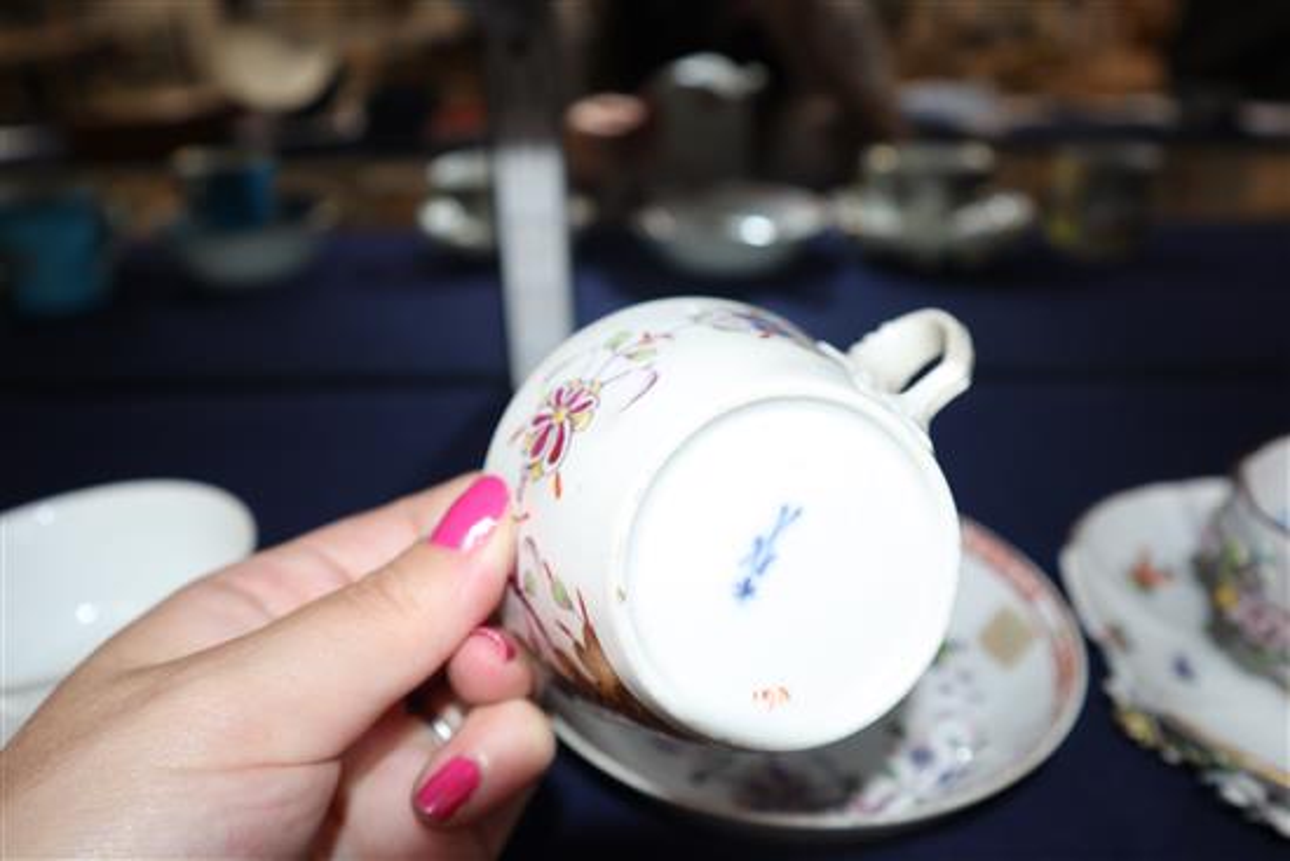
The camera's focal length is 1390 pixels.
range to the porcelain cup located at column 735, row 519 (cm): 26
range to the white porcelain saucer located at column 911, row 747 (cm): 33
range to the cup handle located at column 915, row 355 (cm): 30
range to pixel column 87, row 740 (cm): 27
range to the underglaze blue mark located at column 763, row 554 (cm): 26
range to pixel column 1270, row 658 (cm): 34
